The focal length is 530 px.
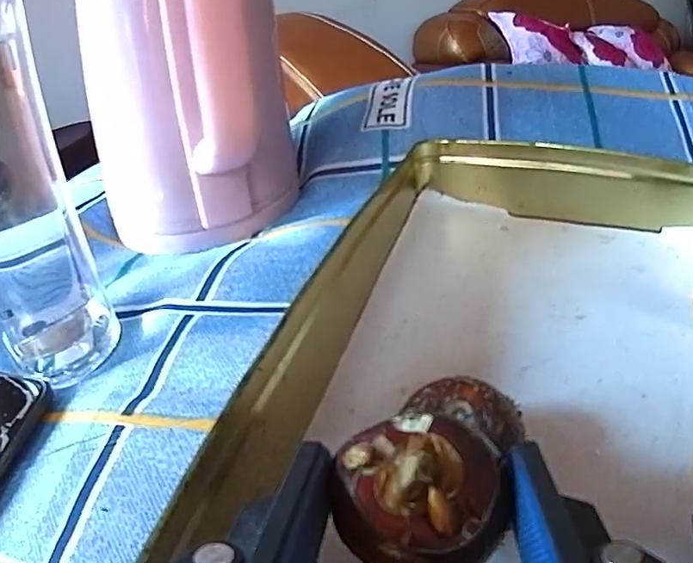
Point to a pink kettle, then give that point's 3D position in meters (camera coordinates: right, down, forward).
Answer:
(184,72), at (-0.084, -0.105, 0.243)

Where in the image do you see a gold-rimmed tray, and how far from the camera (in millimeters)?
(339, 270), 197 millimeters

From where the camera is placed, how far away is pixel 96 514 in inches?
6.31

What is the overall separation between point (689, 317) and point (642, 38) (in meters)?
3.098

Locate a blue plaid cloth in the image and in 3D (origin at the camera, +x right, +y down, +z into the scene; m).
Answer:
[606,107], at (0.195, -0.139, 0.356)

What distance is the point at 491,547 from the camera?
0.095 meters

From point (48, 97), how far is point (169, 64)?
215.4 centimetres

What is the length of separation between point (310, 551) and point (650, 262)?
0.231 m

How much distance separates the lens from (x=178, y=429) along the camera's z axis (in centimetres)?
19.2

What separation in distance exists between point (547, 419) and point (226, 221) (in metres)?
0.225

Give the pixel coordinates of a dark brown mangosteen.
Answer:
[421,503]

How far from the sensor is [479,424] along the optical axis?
13.8cm

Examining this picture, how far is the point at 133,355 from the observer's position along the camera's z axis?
0.238 metres

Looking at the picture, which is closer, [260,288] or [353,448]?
[353,448]

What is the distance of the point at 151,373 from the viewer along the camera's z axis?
0.224 metres

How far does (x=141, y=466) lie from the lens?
0.583 feet

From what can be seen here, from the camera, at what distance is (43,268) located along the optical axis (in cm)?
21.3

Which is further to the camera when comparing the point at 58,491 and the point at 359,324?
the point at 359,324

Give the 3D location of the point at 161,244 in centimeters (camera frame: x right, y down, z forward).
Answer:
(-11.9, -2.5, 32.5)

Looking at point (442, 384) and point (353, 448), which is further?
point (442, 384)

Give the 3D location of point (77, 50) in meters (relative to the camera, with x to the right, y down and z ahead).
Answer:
(-1.170, -0.989, 1.880)
